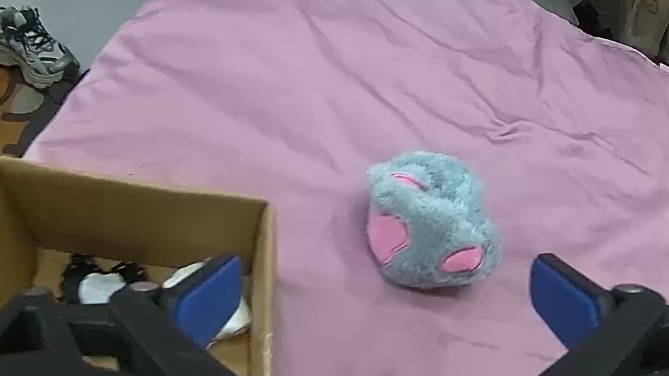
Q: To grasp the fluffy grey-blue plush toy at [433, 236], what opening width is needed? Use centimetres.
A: approximately 7.8 cm
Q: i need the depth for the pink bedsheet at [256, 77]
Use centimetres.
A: approximately 40.8 cm
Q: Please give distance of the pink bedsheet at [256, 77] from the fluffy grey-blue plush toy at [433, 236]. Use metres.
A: approximately 0.208 m
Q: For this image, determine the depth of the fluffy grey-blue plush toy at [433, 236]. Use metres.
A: approximately 0.296 m
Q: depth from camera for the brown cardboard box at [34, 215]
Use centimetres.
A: approximately 23.1 cm
